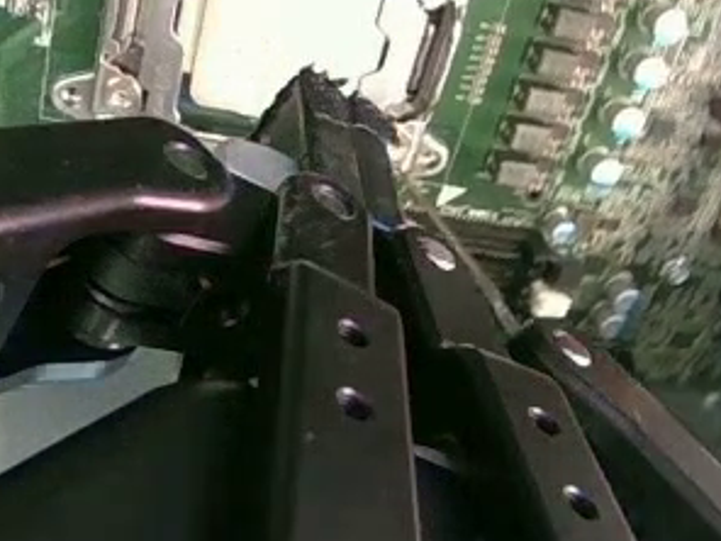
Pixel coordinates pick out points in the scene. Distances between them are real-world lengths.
The estimated distance from pixel [359, 405] to pixel [697, 495] is 1.7 inches.
Pixel [359, 405] is at a depth of 3.3 inches.
Pixel [327, 491] is at a depth of 2.8 inches.
In this photo, of pixel [697, 495] and pixel [488, 174], the more distant one is pixel [488, 174].
Relative to the camera, pixel [130, 459] sits at a depth of 2.9 inches.
Looking through the camera, pixel [74, 210] is about 3.6 inches away.
The depth at pixel [383, 335] is 3.8 inches.
